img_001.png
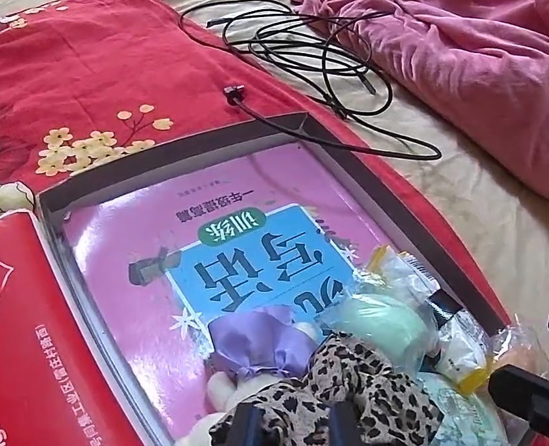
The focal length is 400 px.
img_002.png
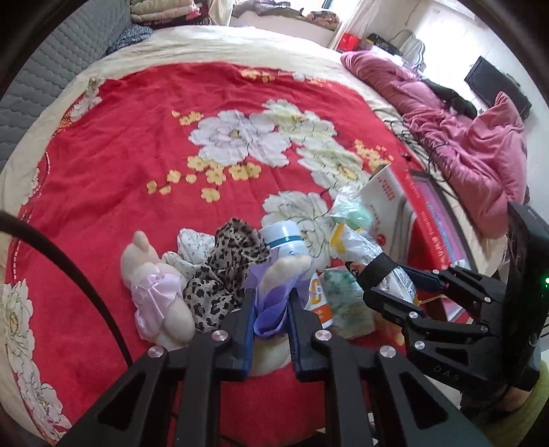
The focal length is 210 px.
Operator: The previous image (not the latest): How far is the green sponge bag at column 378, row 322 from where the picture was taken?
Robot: Its depth is about 7.8 in.
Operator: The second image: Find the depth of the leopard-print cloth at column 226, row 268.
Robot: It's 6.2 in away.
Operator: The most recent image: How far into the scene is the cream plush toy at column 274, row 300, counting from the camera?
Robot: Close to 4.3 in.
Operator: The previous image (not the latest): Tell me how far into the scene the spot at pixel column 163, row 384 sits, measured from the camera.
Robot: About 7.8 in.
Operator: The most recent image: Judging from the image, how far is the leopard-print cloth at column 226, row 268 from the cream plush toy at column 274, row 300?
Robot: About 2.4 in.
